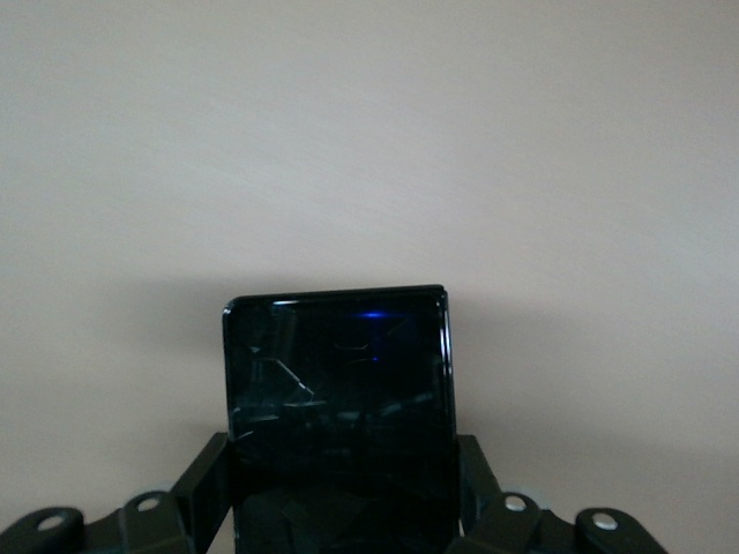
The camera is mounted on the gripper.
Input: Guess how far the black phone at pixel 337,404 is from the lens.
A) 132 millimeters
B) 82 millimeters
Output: A
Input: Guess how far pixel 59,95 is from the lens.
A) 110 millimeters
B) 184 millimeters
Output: B
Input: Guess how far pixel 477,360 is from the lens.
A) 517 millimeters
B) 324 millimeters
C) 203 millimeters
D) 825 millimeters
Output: C
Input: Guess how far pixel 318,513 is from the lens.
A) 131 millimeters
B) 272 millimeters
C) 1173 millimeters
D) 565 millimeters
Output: A
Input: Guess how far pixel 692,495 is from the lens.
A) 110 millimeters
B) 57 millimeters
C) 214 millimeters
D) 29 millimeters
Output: C
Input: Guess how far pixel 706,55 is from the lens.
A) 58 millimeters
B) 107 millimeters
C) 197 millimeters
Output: C
